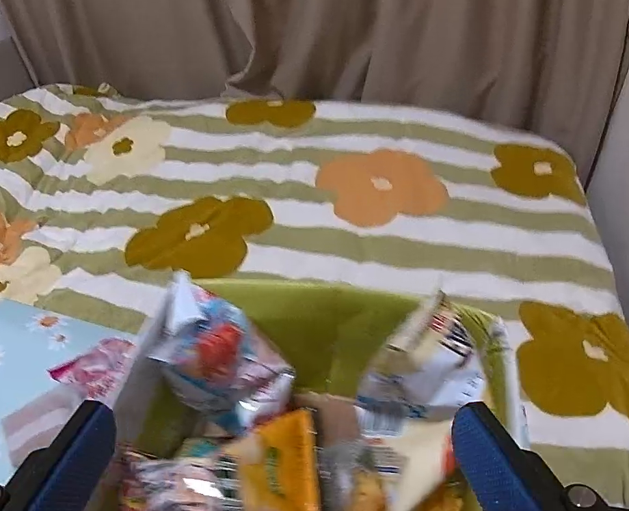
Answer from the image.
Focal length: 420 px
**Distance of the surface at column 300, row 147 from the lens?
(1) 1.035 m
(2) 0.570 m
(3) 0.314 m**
(1)

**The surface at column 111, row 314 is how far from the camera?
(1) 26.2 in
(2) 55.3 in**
(1)

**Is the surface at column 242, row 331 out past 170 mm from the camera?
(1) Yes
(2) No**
(1)

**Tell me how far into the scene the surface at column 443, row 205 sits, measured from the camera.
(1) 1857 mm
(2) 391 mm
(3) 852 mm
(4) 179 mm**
(3)

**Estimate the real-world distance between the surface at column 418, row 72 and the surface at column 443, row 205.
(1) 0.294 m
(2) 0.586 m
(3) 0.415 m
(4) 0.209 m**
(2)

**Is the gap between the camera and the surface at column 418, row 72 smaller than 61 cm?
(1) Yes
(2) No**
(2)

